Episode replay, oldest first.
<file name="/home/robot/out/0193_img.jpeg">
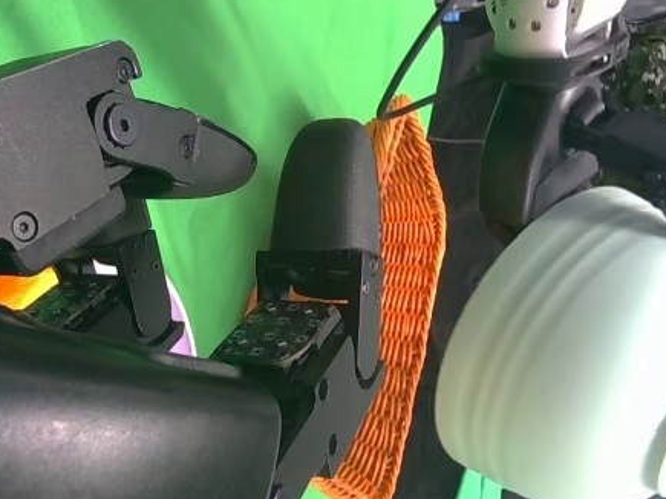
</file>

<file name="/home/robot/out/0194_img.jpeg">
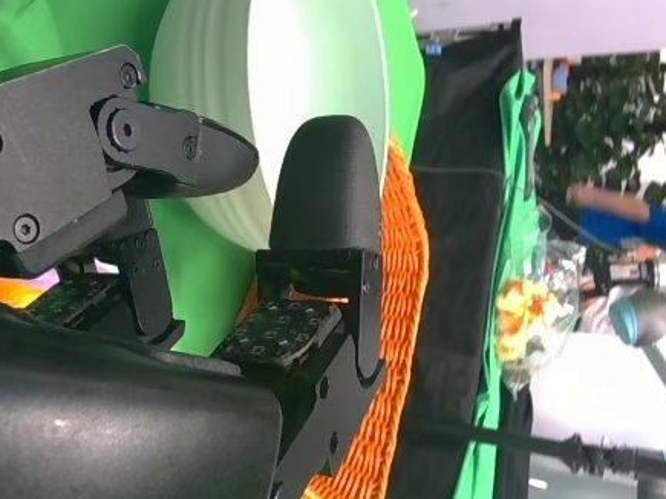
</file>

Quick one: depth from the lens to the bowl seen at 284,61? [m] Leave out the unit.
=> 0.354
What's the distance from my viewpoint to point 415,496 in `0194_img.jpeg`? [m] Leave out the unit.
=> 0.864
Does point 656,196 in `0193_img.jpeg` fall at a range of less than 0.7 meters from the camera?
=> Yes.
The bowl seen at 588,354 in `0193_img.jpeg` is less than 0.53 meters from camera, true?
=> Yes.
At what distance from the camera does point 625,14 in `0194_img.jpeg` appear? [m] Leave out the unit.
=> 2.427
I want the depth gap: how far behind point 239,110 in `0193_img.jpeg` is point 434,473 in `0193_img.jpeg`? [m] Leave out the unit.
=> 0.480
